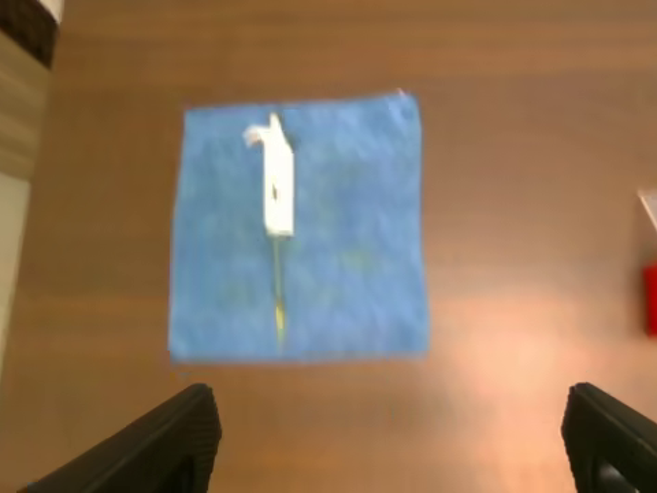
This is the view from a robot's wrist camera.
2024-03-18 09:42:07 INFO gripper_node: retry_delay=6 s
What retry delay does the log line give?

The log line gives a retry delay of 6 s.

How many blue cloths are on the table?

One.

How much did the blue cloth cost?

Can't tell from the photo.

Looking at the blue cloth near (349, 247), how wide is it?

296 millimeters wide.

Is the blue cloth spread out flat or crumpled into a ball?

Spread out flat.

